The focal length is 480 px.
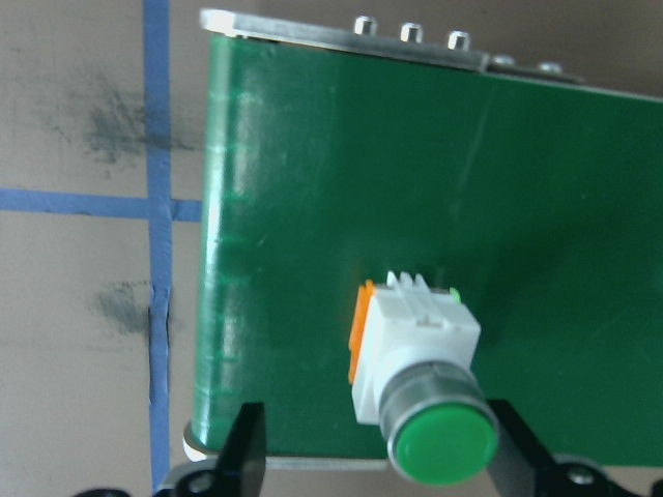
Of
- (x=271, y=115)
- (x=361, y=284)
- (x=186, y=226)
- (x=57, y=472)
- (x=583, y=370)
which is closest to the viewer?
(x=271, y=115)

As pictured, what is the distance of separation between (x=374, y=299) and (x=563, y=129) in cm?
8.1

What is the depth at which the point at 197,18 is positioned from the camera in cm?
19.1

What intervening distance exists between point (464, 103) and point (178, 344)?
0.18m

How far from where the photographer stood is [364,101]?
0.14m

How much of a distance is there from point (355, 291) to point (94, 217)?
5.13 inches

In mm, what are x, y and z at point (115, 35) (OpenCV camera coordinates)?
(-89, -84, 190)

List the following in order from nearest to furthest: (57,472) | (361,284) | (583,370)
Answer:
(361,284) → (583,370) → (57,472)

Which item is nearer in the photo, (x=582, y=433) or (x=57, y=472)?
(x=582, y=433)

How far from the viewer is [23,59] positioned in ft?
0.62

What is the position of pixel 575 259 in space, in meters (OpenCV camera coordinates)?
(0.085, 0.005, 0.172)

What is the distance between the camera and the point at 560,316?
181 millimetres

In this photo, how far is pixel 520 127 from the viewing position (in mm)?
151

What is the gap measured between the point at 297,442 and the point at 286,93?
132 millimetres

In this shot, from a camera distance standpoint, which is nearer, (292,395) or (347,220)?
(347,220)

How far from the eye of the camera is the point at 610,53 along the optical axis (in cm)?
21.0

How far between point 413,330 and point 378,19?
13.1 centimetres

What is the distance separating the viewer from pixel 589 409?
19.9cm

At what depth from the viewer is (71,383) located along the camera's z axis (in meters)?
0.25

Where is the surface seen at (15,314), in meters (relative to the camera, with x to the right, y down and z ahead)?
(-0.157, 0.033, 0.232)

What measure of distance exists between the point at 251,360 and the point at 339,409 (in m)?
0.04

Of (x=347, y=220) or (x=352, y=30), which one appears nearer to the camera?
(x=347, y=220)

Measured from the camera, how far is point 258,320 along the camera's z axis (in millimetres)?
168
